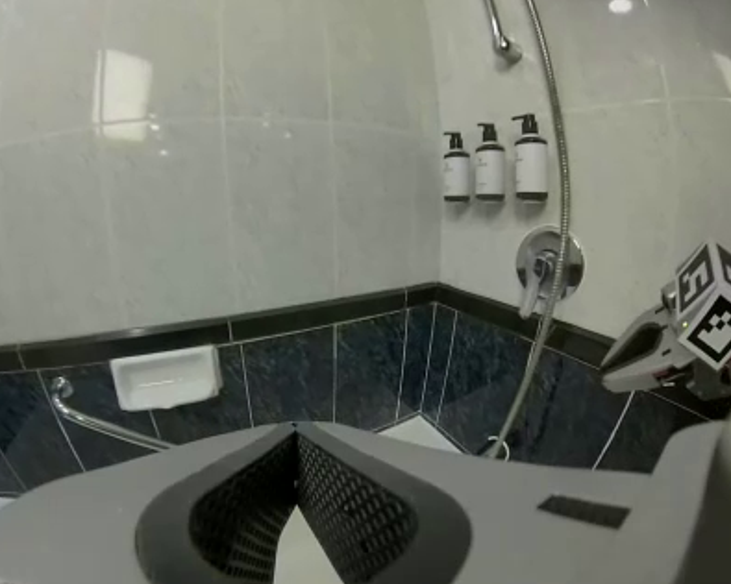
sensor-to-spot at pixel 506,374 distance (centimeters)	68.0
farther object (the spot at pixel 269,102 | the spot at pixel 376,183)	spot at pixel 376,183
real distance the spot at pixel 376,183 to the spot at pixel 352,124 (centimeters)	14.8
